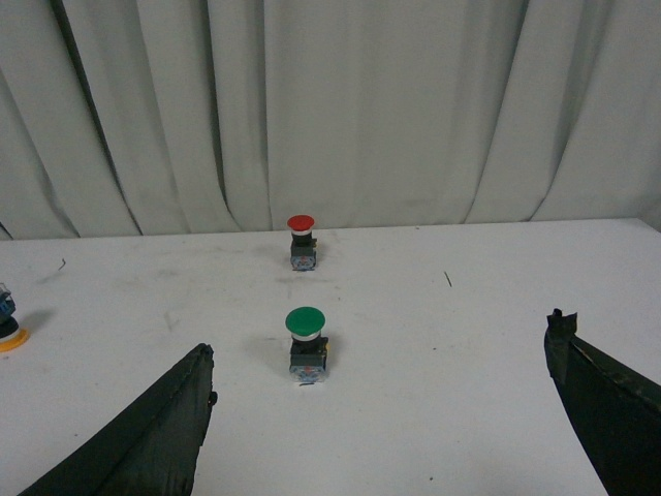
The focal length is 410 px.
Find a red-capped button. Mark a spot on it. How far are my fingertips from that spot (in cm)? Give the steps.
Where the fingertips would meet: at (363, 345), depth ≈ 10.0 cm
Red-capped button: at (300, 222), depth ≈ 58.5 cm
Ahead = object depth − fingertip depth = 58.5 − 10.0 = 48.5 cm
Right of the fingertips ≈ -5.2 cm
Down from the fingertips ≈ -6.5 cm
Total distance = √(ahead² + right² + down²) = √(48.5² + (-5.2)² + (-6.5)²) = 49.2 cm
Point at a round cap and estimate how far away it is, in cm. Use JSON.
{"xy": [306, 320], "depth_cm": 39.9}
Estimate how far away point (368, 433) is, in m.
0.378
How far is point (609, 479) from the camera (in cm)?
8.1
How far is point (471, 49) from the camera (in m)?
0.551
